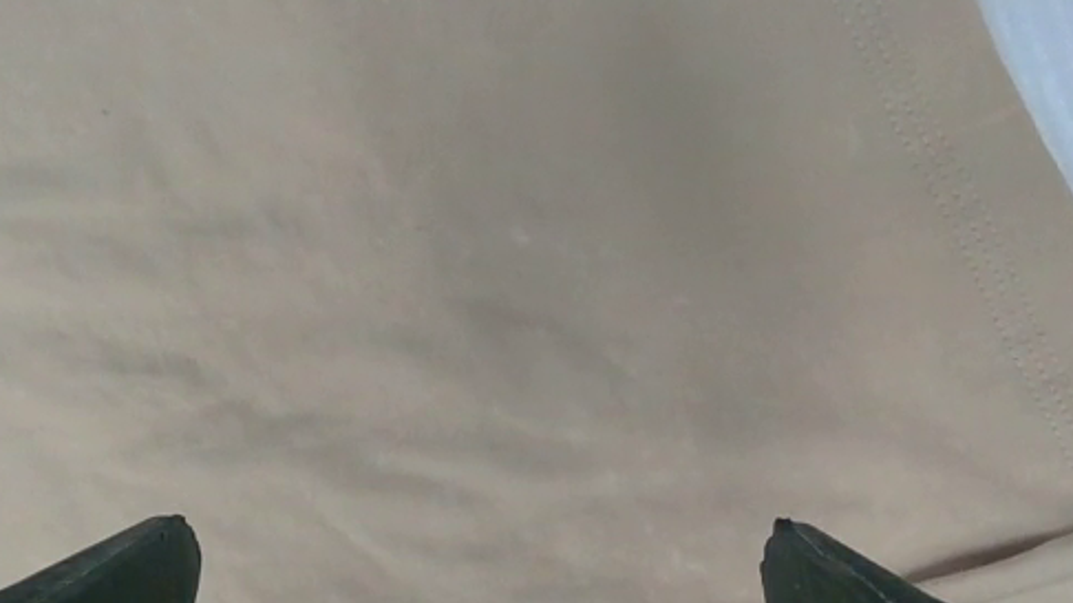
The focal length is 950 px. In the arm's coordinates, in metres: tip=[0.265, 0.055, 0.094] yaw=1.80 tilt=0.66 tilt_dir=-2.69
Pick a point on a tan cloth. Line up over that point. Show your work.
Tan cloth: at (484, 246)
Going straight down, the gripper lands at: (539, 428)
Error right in the image ≈ -0.012 m
Error up in the image ≈ 0.042 m
Image right, in the arm's axes = (cos(yaw), sin(yaw)) = (cos(1.80), sin(1.80)) = (-0.227, 0.974)
Image up, in the arm's axes = (-sin(yaw), cos(yaw)) = (-0.974, -0.227)
Move = error right × image right + error up × image up = -0.012 × (-0.227, 0.974) + 0.042 × (-0.974, -0.227) = (-0.038, -0.021) m
Goal = tip + move = (0.265, 0.055) + (-0.038, -0.021) = (0.227, 0.034) m
Length of the move = √((-0.038)² + (-0.021)²) = 0.043 m
Lined up already (within 0.02 m)? 0.043 ≥ 0.02, so no
